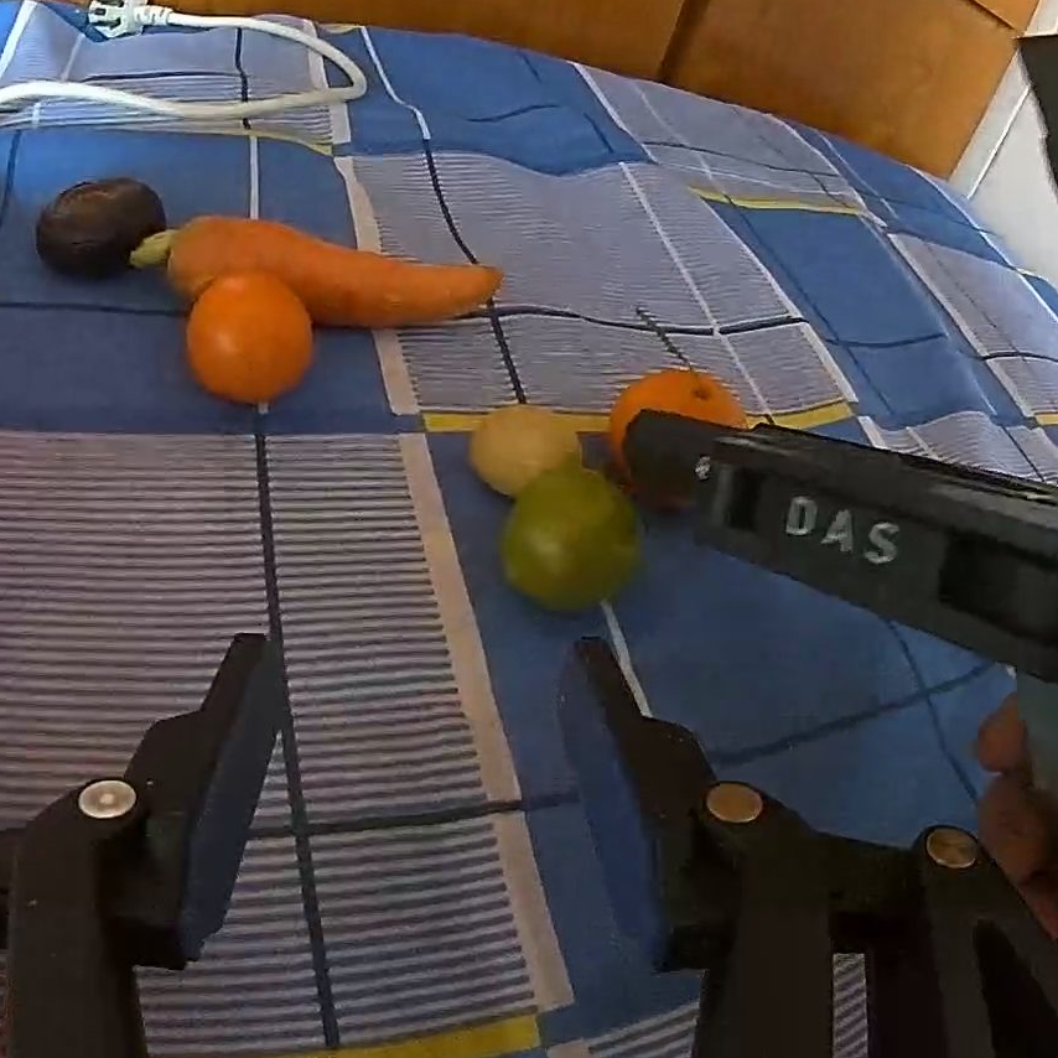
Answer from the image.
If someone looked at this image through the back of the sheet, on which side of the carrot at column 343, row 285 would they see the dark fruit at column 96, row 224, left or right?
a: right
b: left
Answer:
a: right
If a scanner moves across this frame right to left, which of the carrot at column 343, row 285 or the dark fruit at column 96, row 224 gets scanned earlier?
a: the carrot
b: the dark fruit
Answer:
a: the carrot
